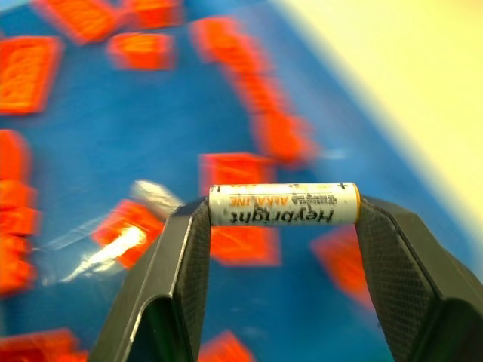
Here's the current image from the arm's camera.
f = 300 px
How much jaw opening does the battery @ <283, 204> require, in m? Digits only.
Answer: 0.013
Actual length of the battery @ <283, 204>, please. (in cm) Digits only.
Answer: 4.8
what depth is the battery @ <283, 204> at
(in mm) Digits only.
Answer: 94
